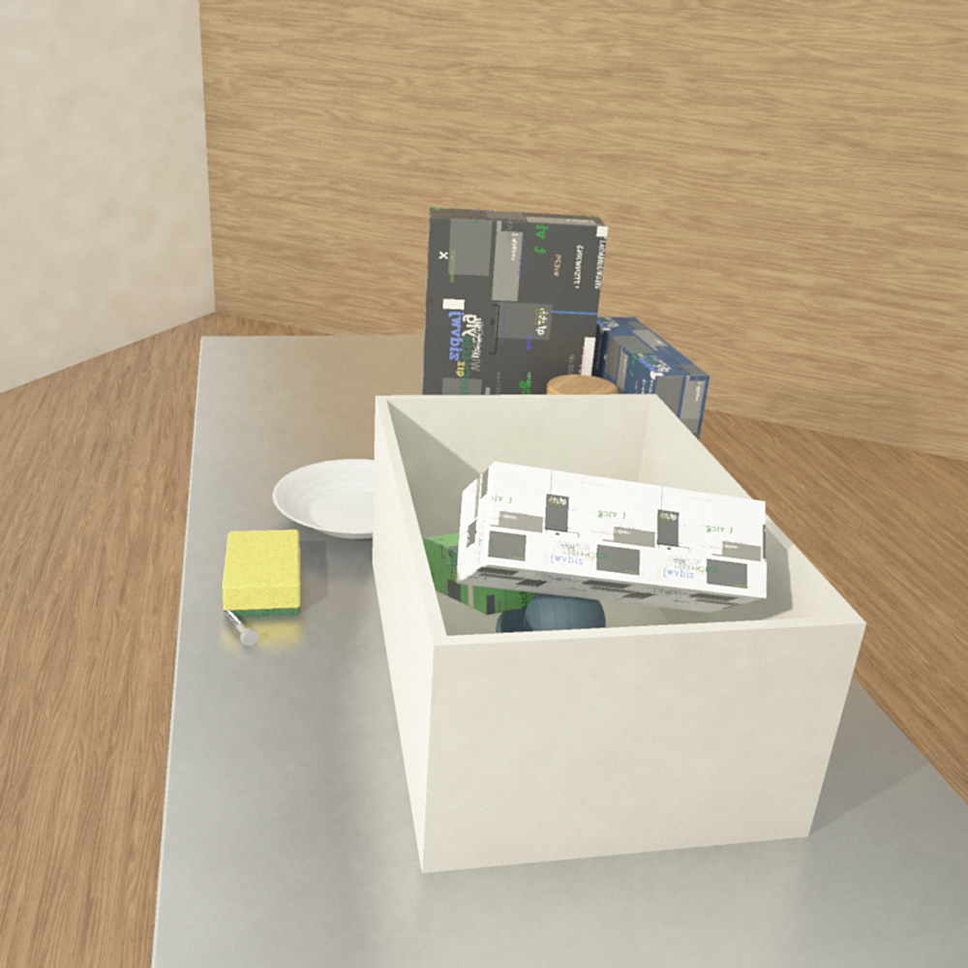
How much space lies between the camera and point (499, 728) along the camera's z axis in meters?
0.582

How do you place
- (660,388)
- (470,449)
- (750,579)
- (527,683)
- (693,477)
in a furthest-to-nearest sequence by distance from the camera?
(660,388)
(470,449)
(693,477)
(750,579)
(527,683)

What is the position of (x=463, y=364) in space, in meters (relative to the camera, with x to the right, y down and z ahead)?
(-0.023, -0.132, 1.106)

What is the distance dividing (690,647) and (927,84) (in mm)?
2942

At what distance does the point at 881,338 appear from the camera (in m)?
3.274

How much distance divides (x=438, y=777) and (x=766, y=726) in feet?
0.670

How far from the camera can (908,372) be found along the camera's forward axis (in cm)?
328.1

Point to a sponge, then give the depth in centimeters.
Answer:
[262,573], 86.8 centimeters

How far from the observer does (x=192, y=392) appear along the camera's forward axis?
342.2 centimetres

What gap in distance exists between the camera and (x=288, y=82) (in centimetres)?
374.7

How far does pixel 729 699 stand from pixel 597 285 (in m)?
0.583

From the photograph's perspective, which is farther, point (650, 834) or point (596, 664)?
point (650, 834)

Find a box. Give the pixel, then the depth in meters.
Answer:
(611, 540), 0.619 meters

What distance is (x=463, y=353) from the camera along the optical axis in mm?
1100

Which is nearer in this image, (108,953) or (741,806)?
(741,806)

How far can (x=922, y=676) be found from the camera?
219.1 cm

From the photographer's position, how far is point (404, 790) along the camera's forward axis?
27.00 inches

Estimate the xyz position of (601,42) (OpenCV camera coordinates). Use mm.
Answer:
(383, -1437, 3263)

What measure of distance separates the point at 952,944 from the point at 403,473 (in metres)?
0.465
